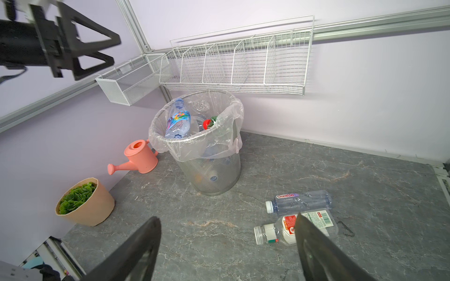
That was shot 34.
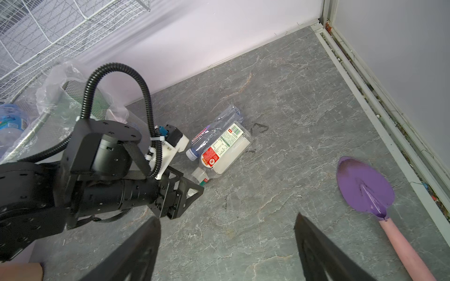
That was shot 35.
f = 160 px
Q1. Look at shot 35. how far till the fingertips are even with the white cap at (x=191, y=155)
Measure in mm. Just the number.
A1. 297

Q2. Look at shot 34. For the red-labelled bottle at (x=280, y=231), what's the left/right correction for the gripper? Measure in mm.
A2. right by 147

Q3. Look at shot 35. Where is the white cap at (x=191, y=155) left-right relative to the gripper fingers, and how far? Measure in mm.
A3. left by 92

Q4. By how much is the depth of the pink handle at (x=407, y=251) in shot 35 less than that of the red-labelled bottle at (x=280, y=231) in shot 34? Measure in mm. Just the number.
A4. 195

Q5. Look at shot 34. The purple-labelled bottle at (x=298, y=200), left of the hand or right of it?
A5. right

